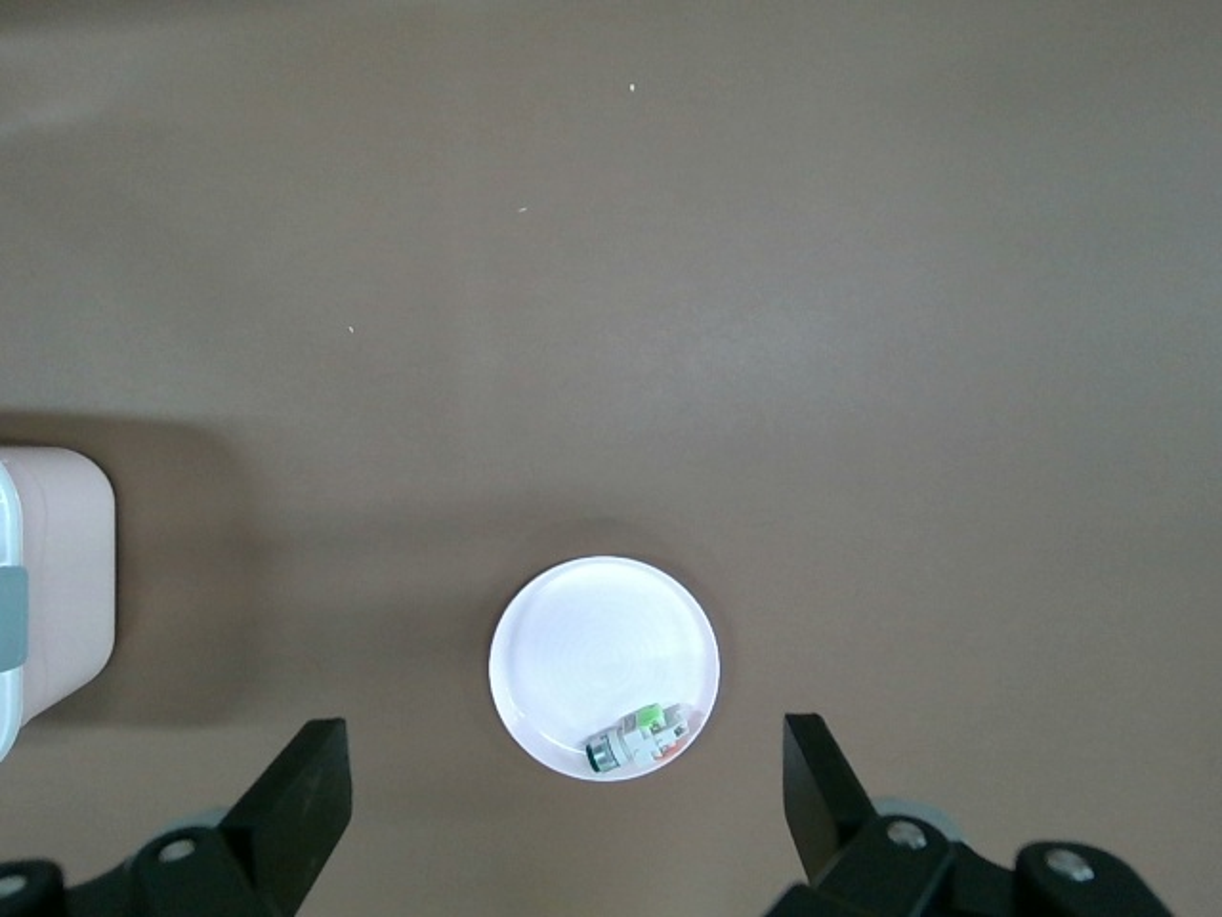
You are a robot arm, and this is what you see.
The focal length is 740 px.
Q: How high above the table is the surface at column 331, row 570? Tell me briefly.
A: Its height is 0.000 m.
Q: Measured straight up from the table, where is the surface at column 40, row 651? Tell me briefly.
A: It's 0.113 m up.
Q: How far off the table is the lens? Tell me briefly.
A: It's 0.595 m up.
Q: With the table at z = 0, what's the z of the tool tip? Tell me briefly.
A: I'd estimate 0.436 m.
